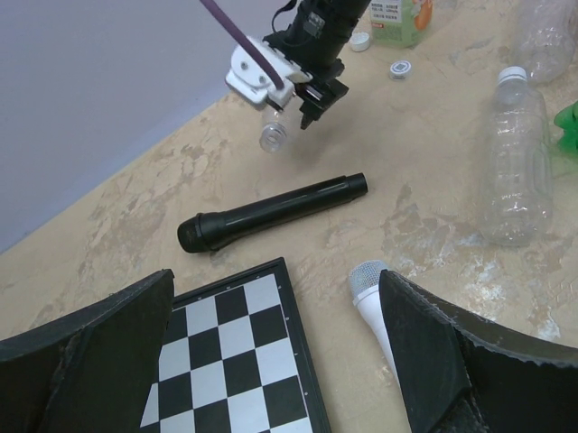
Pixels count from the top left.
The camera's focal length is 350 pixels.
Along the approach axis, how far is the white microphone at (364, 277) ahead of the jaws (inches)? ~3.7 inches.
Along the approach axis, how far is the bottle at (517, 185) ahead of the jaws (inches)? ~6.5 inches.
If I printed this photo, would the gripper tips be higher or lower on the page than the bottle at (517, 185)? Lower.
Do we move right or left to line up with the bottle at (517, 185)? Right.
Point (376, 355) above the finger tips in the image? No.
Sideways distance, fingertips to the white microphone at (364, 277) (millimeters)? Right: 73 millimeters.
